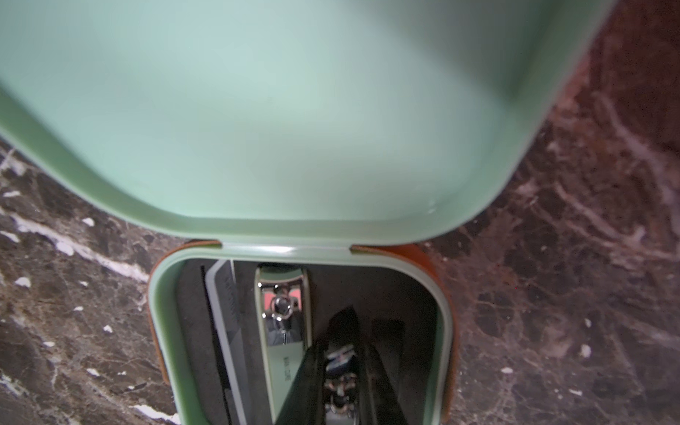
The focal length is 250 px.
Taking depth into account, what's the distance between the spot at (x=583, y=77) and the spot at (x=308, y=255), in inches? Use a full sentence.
distance from the spot at (x=583, y=77) to the spot at (x=308, y=255) is roughly 3.7 inches
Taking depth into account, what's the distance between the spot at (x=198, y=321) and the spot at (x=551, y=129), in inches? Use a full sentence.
distance from the spot at (x=198, y=321) to the spot at (x=551, y=129) is roughly 5.4 inches
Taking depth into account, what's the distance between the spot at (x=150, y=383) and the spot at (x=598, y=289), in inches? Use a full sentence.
distance from the spot at (x=150, y=383) to the spot at (x=598, y=289) is roughly 8.2 inches
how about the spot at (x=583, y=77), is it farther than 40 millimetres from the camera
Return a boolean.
True
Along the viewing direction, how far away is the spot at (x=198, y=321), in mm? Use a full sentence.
The spot at (x=198, y=321) lies at roughly 96 millimetres from the camera.
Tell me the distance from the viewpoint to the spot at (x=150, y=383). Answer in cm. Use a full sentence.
In this image, the depth of the spot at (x=150, y=383) is roughly 12.9 centimetres.
